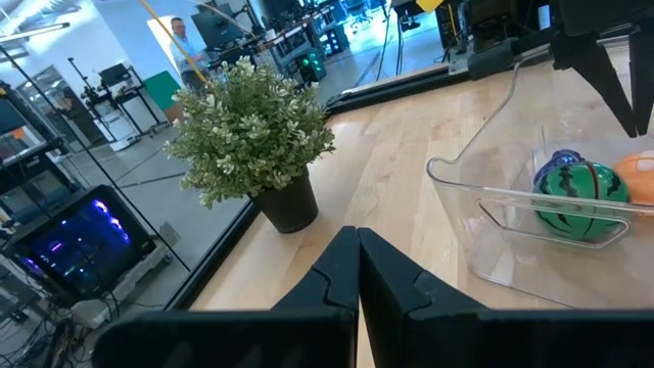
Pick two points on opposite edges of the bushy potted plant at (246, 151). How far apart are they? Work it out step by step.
Physical size ~ 14.3 cm
Edge pixels: (231, 198), (273, 72)
Apparent size = sqrt((273 - 231)**2 + (198 - 72)**2) = 133 px
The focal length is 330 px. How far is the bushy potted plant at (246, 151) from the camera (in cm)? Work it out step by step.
Depth = focal length * physical size / apparent size = 330 * 14.3 / 133 = 35.5 cm
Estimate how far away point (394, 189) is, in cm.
44.4
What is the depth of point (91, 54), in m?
4.717
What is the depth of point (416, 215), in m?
0.384
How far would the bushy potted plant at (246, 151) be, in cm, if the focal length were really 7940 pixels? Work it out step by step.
Depth = focal length * physical size / apparent size = 7940 * 14.3 / 133 = 853.7 cm
